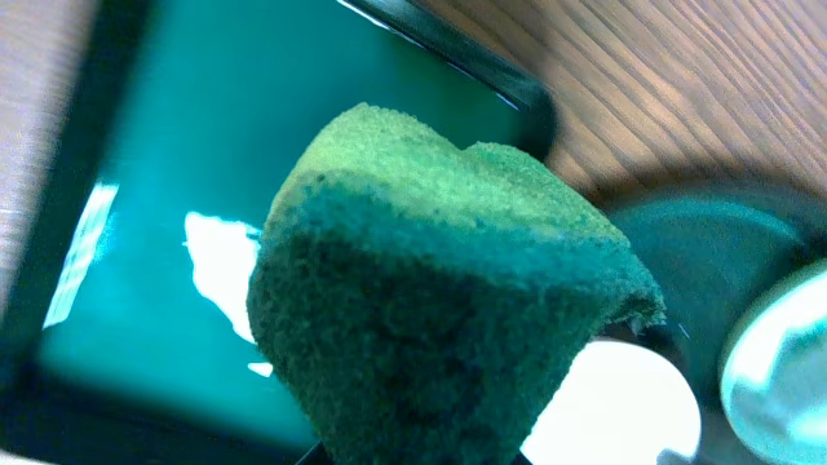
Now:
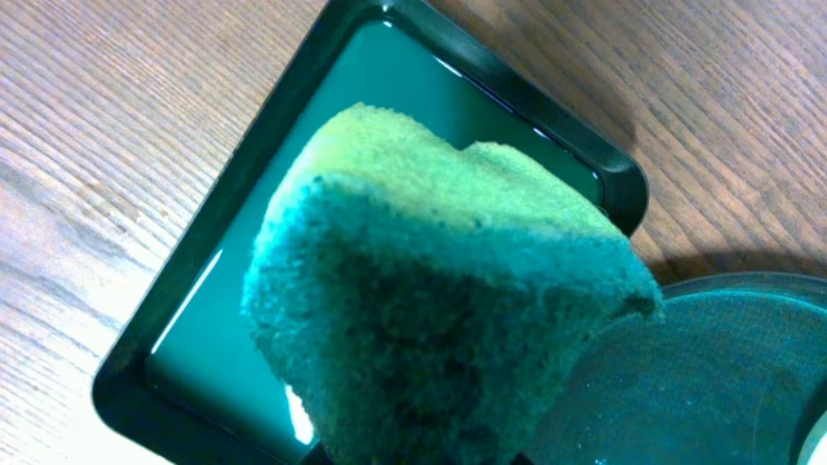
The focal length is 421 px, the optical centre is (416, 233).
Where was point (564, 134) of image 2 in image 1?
[462, 57]
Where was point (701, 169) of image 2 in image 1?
[625, 77]
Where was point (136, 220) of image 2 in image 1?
out of view
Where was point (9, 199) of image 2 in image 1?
out of view
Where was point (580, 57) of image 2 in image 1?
out of view
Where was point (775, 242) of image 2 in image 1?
[704, 148]
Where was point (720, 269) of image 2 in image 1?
[648, 184]
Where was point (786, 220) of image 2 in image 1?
[715, 123]
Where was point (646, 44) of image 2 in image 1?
out of view
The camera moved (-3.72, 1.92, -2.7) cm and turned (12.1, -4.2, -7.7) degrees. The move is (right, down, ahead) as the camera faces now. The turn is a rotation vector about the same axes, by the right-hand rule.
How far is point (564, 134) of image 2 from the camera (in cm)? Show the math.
Match in image 1: (462, 57)
Lens distortion: small
With the camera's turn undone = (462, 57) rotated by (-12.1, 4.2, 7.7) degrees = (506, 162)
Disparity in x = 506 − 564 = -58 px
Pixels from centre = 506 − 416 = 90 px
Depth = (focal length × move right − pixels from centre × move ahead) ÷ disparity = (421 × (-3.72) − 90 × (-2.7)) ÷ (-58) = (-1566.12 − (-243)) ÷ (-58) = -1323.12 ÷ (-58) = 22.8 cm
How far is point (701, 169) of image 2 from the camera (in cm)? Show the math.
Match in image 1: (625, 77)
Lens distortion: small
With the camera's turn undone = (625, 77) rotated by (-12.1, 4.2, 7.7) degrees = (667, 198)
Disparity in x = 667 − 701 = -34 px
Pixels from centre = 667 − 416 = 251 px
Depth = (focal length × move right − pixels from centre × move ahead) ÷ disparity = (421 × (-3.72) − 251 × (-2.7)) ÷ (-34) = (-1566.12 − (-677.7)) ÷ (-34) = -888.42 ÷ (-34) = 26.1 cm
